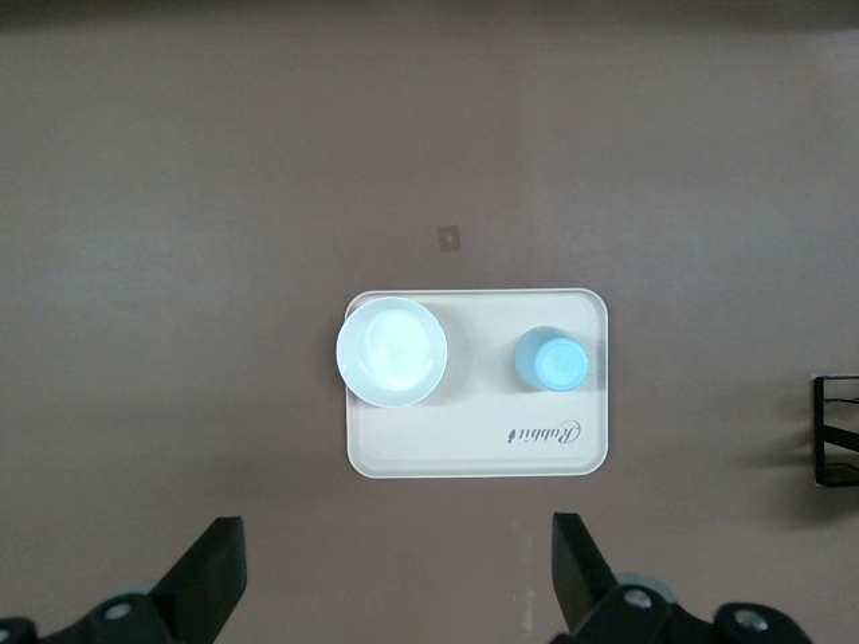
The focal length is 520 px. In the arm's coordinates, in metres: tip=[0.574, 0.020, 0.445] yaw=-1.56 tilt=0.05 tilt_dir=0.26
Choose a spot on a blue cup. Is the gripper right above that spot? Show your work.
Blue cup: at (552, 362)
Going straight down, the gripper lands at: (430, 368)
Gap right in the image ≈ 0.126 m
Gap up in the image ≈ 0.010 m
Image right, in the arm's axes = (cos(yaw), sin(yaw)) = (cos(-1.56), sin(-1.56)) = (0.011, -1.000)
Image up, in the arm's axes = (-sin(yaw), cos(yaw)) = (1.000, 0.011)
Move = gap right × image right + gap up × image up = 0.126 × (0.011, -1.000) + 0.010 × (1.000, 0.011) = (0.011, -0.126) m
Target = tip + move = (0.574, 0.020) + (0.011, -0.126) = (0.585, -0.106) m
Length of the move = √(0.011² + (-0.126)²) = 0.126 m
Lined up (within 0.02 m)? 0.126 ≥ 0.02, so no
